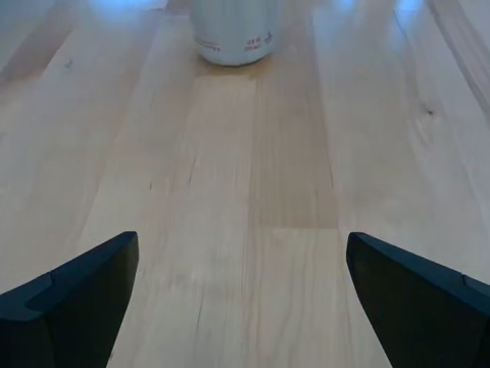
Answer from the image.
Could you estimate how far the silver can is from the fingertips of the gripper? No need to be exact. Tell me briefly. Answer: Estimated at 18 cm.
